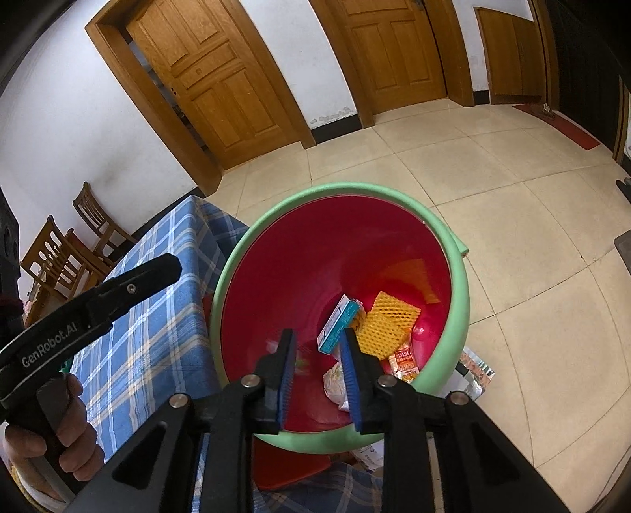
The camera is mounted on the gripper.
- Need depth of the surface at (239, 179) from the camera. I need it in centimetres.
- About 173.3 centimetres.
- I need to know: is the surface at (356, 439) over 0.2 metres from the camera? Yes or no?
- no
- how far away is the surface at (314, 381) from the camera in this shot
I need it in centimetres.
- Depth: 33.5 centimetres.
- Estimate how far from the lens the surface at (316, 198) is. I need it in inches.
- 10.3 inches, roughly.
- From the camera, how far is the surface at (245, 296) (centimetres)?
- It's roughly 28.4 centimetres from the lens.
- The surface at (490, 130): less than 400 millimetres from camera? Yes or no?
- no
